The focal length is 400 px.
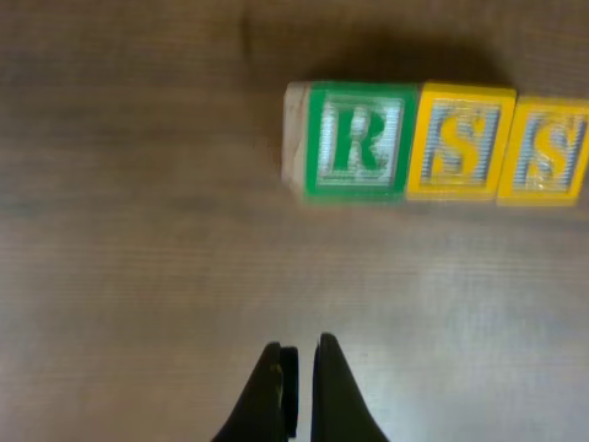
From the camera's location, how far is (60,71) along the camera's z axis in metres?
0.117

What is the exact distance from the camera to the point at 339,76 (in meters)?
0.135

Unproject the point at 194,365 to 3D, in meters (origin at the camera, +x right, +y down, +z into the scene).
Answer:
(-0.040, 0.058, 0.159)

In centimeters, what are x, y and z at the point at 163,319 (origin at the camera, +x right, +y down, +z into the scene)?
(-4.9, 3.7, 15.0)

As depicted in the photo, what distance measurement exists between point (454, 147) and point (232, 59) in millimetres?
74

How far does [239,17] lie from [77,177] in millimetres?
72

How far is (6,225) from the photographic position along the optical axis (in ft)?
0.418

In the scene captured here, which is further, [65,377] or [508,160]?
[65,377]

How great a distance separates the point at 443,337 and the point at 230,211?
11.3cm

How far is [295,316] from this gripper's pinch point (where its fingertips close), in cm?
6.6

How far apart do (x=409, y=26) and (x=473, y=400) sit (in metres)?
0.176

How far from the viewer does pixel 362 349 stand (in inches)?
6.83

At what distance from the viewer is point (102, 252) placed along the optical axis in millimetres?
137

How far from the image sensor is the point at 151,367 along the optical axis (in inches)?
6.10

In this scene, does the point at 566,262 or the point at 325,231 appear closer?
the point at 325,231

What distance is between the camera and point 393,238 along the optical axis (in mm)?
160

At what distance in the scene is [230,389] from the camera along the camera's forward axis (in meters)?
0.166

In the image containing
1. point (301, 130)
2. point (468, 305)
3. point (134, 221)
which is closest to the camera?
point (301, 130)

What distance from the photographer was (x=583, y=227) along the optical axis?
0.179 meters

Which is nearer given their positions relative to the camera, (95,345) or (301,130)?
(301,130)

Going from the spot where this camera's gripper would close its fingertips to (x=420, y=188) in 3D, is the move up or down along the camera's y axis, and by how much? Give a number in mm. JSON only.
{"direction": "up", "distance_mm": 44}

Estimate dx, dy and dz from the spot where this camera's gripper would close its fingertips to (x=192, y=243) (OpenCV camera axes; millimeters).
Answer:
(-35, -26, 48)

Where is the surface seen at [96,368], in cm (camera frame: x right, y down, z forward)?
(-7.6, 5.7, 15.0)

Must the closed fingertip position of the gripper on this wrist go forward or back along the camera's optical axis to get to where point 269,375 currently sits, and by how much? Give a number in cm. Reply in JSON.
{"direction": "back", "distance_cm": 1.8}

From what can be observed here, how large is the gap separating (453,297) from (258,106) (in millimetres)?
117

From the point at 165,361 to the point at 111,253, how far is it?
49 millimetres

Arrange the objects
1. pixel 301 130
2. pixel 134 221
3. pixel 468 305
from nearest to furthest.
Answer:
pixel 301 130 → pixel 134 221 → pixel 468 305
